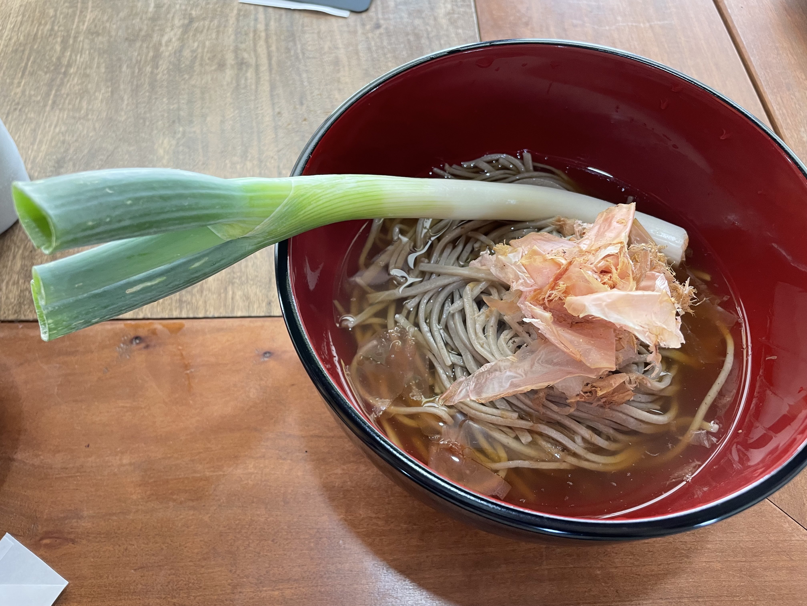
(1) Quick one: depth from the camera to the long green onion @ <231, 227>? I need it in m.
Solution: Roughly 0.295 metres
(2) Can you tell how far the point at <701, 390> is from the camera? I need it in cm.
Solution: Roughly 38.4 centimetres
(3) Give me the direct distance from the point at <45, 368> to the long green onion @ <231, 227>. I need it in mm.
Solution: Roughly 145 millimetres
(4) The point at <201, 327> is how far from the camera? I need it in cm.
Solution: Roughly 38.7 centimetres
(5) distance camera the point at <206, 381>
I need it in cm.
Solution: Roughly 37.1 centimetres
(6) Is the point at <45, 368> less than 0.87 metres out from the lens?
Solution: Yes
